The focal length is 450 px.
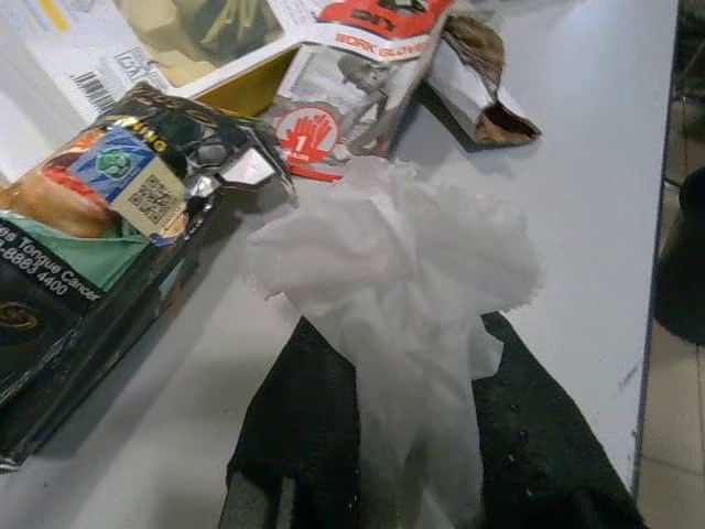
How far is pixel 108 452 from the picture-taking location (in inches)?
4.34

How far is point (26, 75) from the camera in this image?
0.150 meters

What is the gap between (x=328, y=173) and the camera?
0.538 feet

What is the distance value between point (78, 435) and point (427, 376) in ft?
0.326

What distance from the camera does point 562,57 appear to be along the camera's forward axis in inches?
7.47

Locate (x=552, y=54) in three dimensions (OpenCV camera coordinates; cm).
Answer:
(8.3, -8.9, 19.2)

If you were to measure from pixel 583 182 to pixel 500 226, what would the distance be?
0.298 feet

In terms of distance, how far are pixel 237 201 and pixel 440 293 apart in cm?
11.0

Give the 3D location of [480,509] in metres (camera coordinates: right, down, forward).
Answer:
(0.017, 0.034, 0.061)

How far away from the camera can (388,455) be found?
0.065 m

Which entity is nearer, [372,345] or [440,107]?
[372,345]

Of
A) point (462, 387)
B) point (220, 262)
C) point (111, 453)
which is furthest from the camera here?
point (220, 262)

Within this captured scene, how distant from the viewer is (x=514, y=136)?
0.158m

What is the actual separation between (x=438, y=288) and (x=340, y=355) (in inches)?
0.74

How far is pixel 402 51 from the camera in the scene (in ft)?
0.577

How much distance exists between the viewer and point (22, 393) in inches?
4.06

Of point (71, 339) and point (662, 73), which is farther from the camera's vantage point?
point (662, 73)
